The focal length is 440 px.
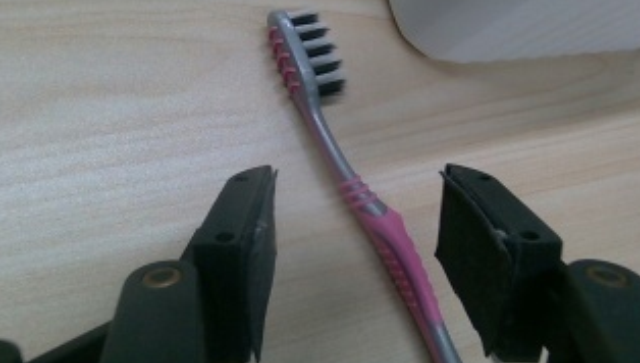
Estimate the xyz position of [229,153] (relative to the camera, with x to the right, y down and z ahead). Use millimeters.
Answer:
(-27, -8, 132)

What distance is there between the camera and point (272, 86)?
0.14 m

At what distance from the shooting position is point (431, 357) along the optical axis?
0.472ft

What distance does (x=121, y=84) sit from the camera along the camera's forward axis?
0.12 metres

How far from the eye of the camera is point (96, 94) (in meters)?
0.12

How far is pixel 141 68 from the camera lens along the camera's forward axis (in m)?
0.13

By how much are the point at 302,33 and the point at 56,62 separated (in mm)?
70

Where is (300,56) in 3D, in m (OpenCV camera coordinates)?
(-0.006, -0.037, 0.129)

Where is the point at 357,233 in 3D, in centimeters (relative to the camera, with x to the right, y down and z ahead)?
(1.2, 1.7, 14.2)

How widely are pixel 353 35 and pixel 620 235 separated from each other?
135 millimetres

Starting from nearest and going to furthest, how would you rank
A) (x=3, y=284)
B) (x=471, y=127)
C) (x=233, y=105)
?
(x=3, y=284) < (x=233, y=105) < (x=471, y=127)

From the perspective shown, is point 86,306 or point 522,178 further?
point 522,178

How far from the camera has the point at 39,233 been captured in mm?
113

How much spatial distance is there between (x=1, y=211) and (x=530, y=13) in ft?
0.49

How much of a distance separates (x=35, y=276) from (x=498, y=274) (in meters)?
0.11

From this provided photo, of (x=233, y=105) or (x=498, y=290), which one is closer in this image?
(x=498, y=290)

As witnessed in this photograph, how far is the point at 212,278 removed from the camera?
0.07m

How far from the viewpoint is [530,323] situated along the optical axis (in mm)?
75

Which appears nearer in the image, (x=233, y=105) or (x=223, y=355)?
(x=223, y=355)

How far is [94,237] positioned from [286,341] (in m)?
0.06

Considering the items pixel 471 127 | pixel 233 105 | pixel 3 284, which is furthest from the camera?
pixel 471 127

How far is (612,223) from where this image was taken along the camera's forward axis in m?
0.18

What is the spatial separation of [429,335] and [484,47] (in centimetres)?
9.4
